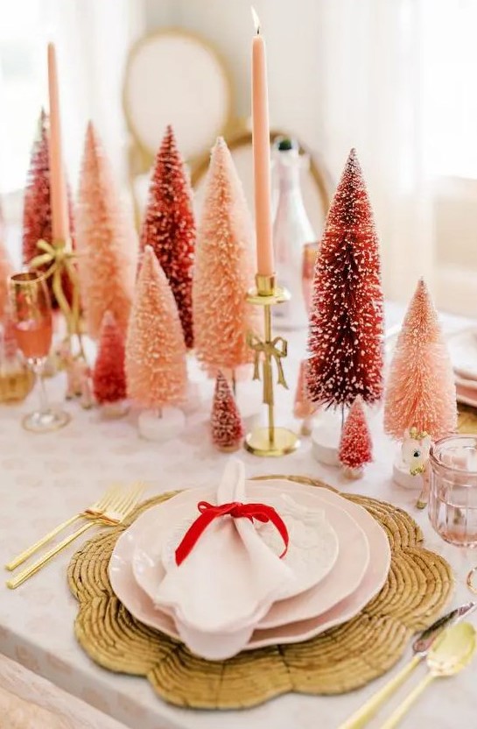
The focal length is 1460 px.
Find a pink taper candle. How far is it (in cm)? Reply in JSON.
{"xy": [260, 155], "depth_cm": 161.9}
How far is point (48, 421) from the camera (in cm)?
185.6
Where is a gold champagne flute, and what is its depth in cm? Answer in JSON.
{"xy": [35, 343], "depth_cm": 180.6}
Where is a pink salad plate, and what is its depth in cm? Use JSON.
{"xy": [283, 613], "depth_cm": 139.8}
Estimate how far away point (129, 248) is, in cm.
191.3
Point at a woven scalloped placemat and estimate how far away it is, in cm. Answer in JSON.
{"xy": [273, 662], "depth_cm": 136.4}
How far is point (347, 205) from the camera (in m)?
1.604
